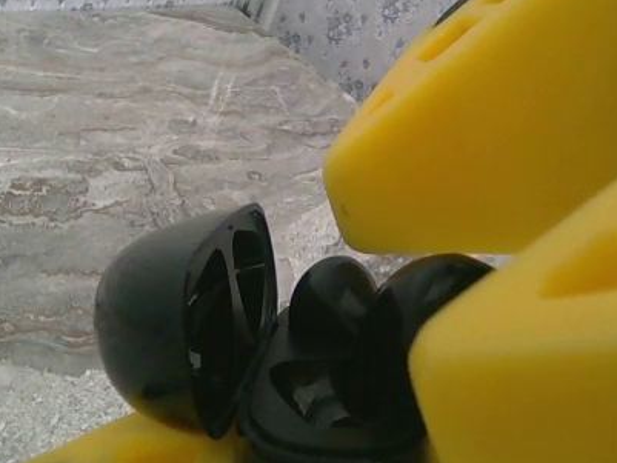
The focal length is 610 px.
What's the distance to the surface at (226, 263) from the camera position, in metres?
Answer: Somewhere near 0.077 metres.
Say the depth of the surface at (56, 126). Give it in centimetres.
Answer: Its depth is about 45.4 centimetres.
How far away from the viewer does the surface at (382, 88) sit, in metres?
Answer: Around 0.091 metres.
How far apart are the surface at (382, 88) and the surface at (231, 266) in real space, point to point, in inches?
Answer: About 1.4 inches.
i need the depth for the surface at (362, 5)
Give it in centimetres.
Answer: I'd estimate 74.2 centimetres.
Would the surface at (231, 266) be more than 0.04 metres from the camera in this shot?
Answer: yes
